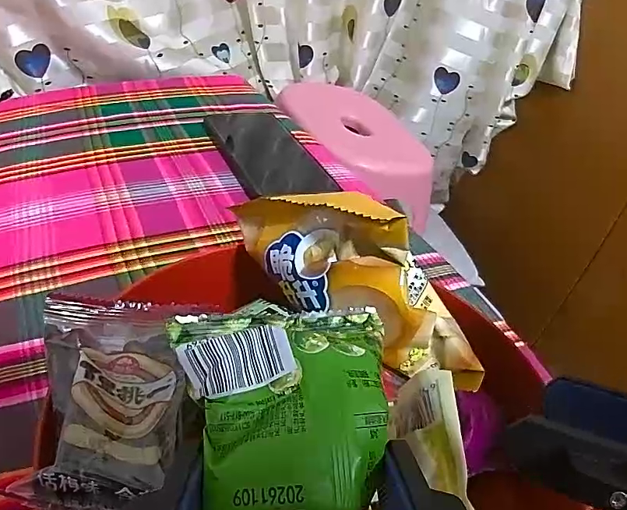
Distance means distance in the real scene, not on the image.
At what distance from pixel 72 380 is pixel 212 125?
1.156ft

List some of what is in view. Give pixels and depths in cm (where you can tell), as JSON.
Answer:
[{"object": "clear biscuit packet", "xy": [111, 409]}, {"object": "black phone", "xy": [271, 160], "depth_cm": 40.9}, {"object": "green snack packet", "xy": [294, 433], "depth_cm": 10.5}, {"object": "red bowl", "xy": [516, 359], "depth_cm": 21.7}, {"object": "yellow packet", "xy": [357, 285], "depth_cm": 17.3}]

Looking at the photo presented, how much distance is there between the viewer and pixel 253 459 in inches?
3.94

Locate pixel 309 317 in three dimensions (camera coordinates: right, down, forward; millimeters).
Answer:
(-1, 17, 131)

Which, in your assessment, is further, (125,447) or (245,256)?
(245,256)

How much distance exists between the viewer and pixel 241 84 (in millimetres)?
591

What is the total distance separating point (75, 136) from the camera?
1.340ft

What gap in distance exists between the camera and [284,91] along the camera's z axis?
0.70 metres

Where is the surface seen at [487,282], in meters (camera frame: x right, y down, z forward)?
(0.407, 0.055, 1.068)

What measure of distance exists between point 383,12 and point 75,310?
2.327 feet

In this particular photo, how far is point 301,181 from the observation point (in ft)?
1.28

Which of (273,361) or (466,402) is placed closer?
(273,361)

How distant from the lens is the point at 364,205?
0.17 metres

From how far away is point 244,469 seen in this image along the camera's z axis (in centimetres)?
9.8

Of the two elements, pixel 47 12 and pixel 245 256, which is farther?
pixel 47 12

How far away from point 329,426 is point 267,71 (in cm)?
72.6

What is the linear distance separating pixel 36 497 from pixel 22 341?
0.14 m

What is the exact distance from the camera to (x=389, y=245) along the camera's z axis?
16.6 centimetres
